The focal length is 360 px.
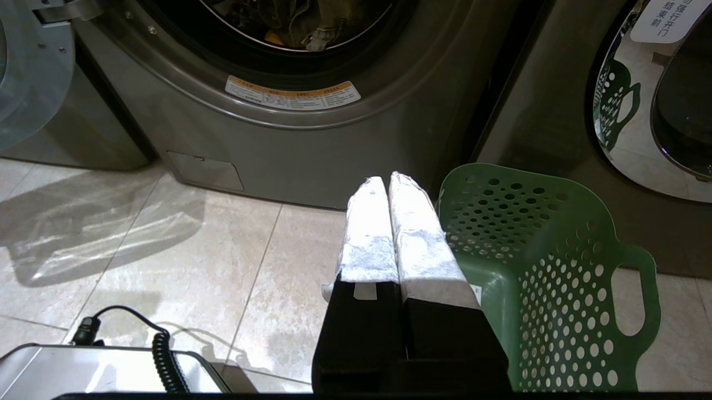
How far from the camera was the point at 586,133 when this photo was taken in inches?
21.77

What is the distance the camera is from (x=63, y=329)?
0.740 m

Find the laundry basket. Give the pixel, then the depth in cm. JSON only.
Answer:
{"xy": [556, 267], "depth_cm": 67.8}

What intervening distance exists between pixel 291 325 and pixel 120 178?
613 millimetres

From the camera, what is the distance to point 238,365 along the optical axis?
2.353 feet

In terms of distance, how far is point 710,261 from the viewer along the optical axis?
2.559 ft

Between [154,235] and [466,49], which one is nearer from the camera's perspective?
[466,49]

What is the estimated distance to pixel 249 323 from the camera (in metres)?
0.762

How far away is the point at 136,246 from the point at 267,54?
21.78 inches

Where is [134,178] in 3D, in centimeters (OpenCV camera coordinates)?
(-58.8, -5.8, 94.7)

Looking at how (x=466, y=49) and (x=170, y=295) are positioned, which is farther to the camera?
(x=170, y=295)

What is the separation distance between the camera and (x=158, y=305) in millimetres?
775

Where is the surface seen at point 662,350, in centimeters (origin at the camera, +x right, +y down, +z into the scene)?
(66.1, 32.4, 76.1)

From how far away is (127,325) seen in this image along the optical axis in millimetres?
750

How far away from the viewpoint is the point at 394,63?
563 millimetres

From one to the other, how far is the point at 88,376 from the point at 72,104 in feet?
1.834

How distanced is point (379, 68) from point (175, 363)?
1.728 feet

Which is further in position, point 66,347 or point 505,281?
point 505,281
